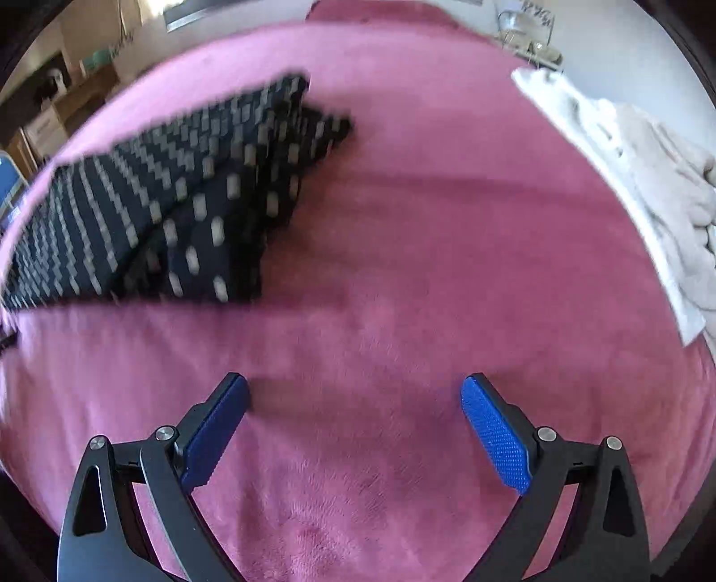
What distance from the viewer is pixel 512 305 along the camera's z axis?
126 mm

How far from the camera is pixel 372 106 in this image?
213 mm

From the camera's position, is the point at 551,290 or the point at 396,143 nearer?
the point at 551,290

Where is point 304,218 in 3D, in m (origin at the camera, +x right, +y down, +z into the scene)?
(-0.029, -0.049, 0.156)

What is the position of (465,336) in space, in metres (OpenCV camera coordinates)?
(0.053, 0.016, 0.122)

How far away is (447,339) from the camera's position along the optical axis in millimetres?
123

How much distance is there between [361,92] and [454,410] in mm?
294

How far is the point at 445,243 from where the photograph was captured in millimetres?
144

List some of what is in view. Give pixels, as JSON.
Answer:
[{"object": "pink cover", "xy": [425, 268]}]

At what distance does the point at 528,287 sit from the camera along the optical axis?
130 millimetres

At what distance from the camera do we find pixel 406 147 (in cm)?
18.2

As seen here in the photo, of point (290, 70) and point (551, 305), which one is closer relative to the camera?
point (551, 305)

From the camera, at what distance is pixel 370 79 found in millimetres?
249

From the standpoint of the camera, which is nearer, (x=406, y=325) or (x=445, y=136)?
(x=406, y=325)

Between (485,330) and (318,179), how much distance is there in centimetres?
13.7

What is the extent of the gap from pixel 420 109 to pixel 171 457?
0.972ft

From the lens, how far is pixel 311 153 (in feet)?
0.56

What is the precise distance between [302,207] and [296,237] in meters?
0.02
